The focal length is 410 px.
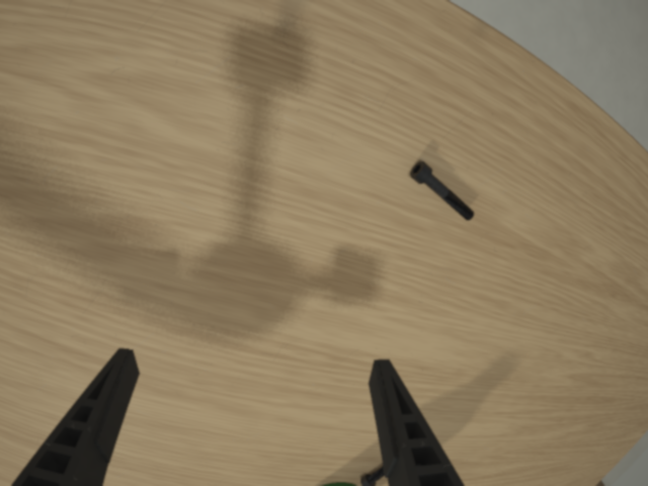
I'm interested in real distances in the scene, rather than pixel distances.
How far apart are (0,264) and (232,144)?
0.17m

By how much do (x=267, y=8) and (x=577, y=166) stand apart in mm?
235

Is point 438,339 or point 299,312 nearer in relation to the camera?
point 299,312

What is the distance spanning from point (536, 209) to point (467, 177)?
67 millimetres

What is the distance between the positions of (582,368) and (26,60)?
53.9 centimetres

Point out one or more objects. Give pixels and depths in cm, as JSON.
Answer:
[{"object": "bolt", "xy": [439, 188], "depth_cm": 23.1}]

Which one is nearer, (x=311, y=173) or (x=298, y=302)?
(x=311, y=173)

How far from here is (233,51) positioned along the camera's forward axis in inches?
7.36

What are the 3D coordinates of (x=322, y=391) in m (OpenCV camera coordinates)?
(0.000, 0.113, 0.298)

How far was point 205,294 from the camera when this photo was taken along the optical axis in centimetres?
24.3

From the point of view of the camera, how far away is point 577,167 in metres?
0.26

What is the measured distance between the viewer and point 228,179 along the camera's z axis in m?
0.22

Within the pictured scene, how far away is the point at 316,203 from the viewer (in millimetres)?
231

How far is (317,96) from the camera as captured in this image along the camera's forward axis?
20.5cm

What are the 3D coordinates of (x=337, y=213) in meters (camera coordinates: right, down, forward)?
(0.008, -0.017, 0.237)

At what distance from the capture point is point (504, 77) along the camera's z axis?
0.717 feet

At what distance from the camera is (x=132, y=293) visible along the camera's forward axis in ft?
0.77
